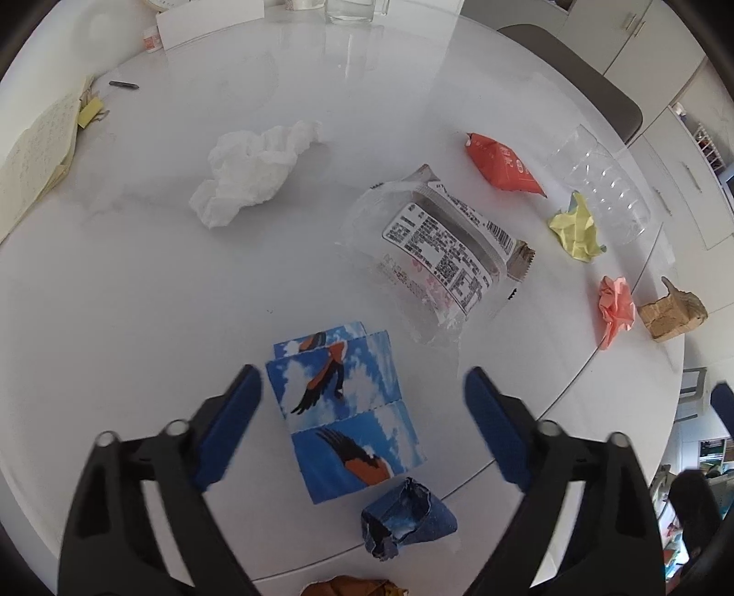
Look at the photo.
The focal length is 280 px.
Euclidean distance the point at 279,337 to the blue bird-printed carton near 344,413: 6.1 cm.
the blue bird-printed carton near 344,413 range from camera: 10.3 cm.
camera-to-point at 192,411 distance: 12.8 cm.
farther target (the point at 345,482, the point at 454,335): The point at 454,335.
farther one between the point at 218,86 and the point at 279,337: The point at 218,86.
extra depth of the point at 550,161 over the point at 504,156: 4.8 cm.
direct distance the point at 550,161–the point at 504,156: 11.0 cm.
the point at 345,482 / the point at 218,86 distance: 34.9 cm.
